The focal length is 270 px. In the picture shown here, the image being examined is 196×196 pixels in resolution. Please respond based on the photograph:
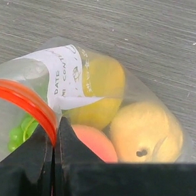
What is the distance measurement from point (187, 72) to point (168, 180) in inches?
13.29

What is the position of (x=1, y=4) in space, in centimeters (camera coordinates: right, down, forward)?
(-13.7, -13.3, 36.0)

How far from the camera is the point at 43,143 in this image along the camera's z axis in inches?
3.95

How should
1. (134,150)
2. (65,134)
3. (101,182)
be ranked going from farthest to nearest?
(134,150)
(65,134)
(101,182)

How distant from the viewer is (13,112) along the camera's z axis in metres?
0.354

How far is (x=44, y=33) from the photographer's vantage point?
0.357 meters

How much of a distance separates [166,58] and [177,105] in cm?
6.2

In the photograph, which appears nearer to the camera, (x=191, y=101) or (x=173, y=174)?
(x=173, y=174)

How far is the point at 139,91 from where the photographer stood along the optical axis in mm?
344

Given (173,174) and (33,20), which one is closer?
(173,174)

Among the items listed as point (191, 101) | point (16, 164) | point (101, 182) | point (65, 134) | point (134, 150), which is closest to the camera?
point (101, 182)

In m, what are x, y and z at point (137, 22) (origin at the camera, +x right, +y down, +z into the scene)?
(0.051, -0.099, 0.358)

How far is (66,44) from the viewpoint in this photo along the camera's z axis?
356 millimetres

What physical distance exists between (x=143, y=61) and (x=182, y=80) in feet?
0.177

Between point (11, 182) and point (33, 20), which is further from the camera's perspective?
point (33, 20)

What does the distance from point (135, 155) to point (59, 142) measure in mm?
196

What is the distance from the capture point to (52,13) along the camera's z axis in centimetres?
35.9

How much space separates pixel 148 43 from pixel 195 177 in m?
0.335

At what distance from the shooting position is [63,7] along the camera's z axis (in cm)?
36.0

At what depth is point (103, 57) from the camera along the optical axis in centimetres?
34.9

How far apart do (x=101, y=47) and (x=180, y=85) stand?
109 millimetres

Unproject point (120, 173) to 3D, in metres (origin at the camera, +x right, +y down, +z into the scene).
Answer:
(0.003, 0.010, 0.035)

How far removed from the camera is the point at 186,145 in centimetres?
34.4
